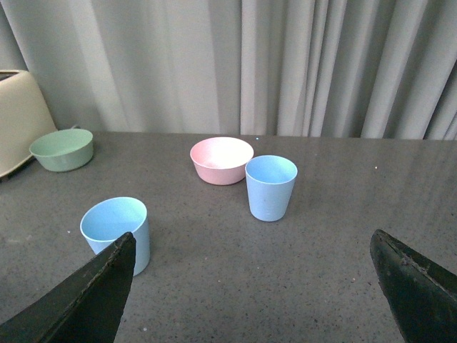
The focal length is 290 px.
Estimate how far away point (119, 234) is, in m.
0.389
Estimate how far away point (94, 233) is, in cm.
34.9
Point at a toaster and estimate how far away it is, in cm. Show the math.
Position in the image: (26, 119)
Endpoints: (28, 71), (28, 159)
Apparent span = 159 - 71 = 88 px
Real span ≈ 19.1 cm
Depth = focal length * real span / apparent span = 290 * 19.1 / 88 = 62.9 cm
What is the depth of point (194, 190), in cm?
52.4
